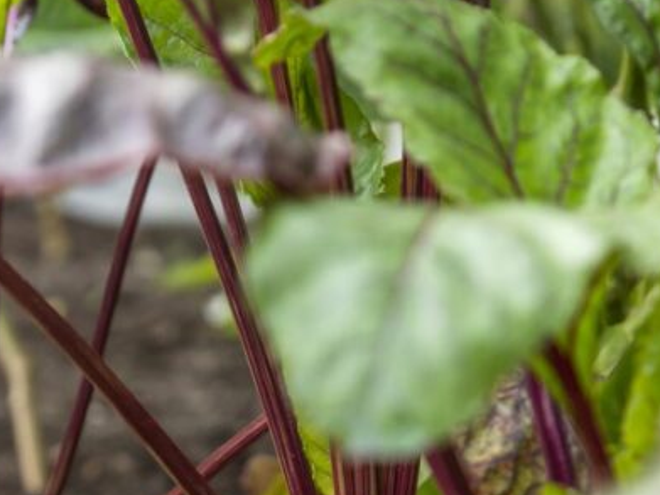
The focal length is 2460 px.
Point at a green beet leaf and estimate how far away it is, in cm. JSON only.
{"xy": [485, 97], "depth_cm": 64.8}
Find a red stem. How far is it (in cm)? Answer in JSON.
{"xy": [152, 441], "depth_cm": 72.3}
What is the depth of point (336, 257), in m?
0.559
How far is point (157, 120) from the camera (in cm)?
55.9
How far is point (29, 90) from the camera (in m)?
0.565
